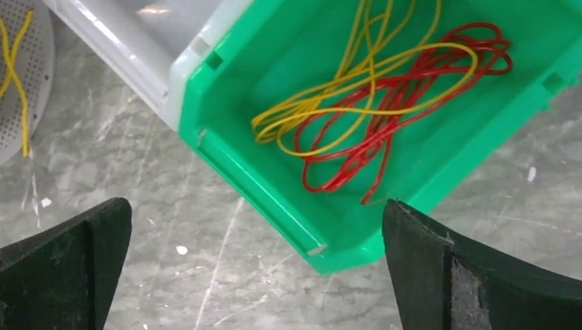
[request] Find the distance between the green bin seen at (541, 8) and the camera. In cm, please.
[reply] 18.7 cm
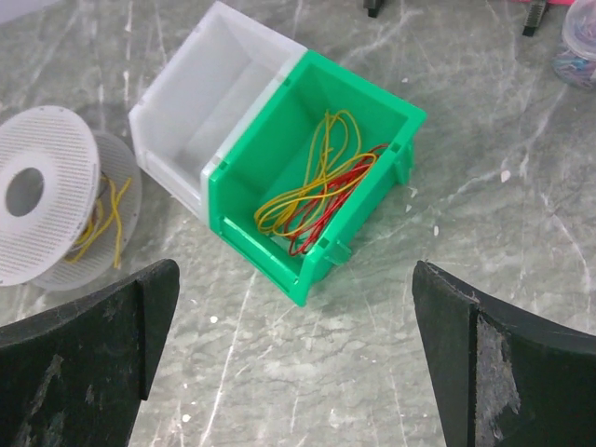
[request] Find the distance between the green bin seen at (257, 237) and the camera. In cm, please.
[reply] 36.3 cm
